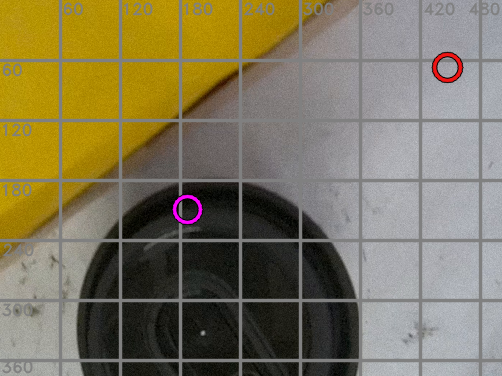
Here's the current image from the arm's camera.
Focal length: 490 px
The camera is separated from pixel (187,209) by 6 inches.
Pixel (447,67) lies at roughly 8 inches from the camera.
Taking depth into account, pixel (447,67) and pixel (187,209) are 4 inches apart.
